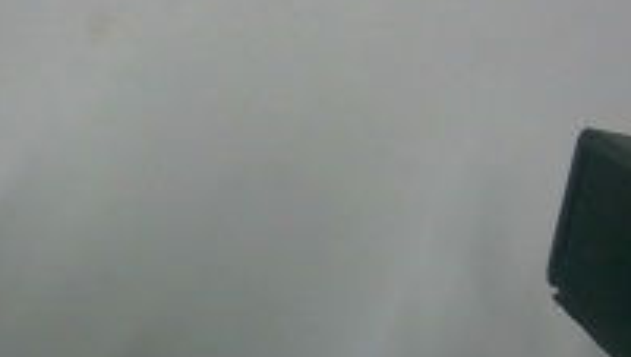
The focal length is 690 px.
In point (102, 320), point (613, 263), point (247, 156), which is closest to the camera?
point (613, 263)

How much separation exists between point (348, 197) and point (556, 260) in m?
0.046

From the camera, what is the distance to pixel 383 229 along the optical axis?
133 millimetres

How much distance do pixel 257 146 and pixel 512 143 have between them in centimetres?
5.1

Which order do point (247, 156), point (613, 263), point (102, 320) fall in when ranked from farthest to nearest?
point (247, 156) → point (102, 320) → point (613, 263)

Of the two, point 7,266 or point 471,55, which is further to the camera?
point 471,55

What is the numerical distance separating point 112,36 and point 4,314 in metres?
0.071

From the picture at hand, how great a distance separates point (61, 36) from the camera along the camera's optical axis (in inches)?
6.17

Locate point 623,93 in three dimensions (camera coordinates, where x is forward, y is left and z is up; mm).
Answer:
(154, -63, 18)

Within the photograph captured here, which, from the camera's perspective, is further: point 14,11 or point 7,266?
point 14,11

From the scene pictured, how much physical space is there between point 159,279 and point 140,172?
0.081 feet

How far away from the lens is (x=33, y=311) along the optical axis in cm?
11.9

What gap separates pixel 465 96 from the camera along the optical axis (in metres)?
0.152

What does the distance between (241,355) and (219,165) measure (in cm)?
4.0

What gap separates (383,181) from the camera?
0.456 ft

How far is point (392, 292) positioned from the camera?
0.126 m

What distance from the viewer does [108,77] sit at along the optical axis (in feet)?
0.493

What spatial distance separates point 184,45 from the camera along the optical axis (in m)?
0.156

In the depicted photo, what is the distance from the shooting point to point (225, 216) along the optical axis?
133 millimetres

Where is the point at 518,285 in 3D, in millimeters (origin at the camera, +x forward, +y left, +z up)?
(129, -35, -19)

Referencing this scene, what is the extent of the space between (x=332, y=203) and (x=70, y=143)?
56 mm

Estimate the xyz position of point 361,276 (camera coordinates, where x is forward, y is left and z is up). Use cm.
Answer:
(12.8, -0.8, -1.8)

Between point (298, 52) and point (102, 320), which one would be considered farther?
point (298, 52)
